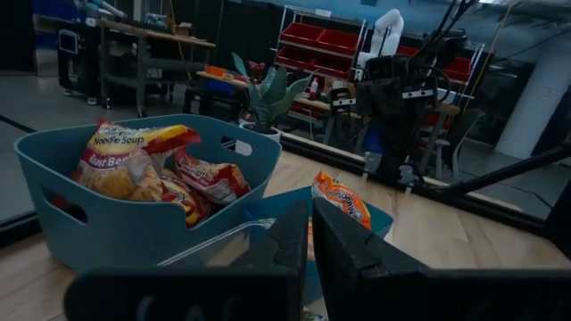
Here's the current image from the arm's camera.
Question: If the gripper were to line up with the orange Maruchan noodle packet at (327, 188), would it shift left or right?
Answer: Right

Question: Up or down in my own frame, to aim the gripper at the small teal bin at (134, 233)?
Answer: Down

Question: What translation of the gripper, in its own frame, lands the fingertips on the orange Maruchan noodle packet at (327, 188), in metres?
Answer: 0.044 meters to the right / 0.113 meters down / 0.264 meters forward

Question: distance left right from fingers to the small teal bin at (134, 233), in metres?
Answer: 0.136 meters to the left

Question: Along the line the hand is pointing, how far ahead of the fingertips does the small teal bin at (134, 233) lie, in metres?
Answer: Roughly 0.104 meters

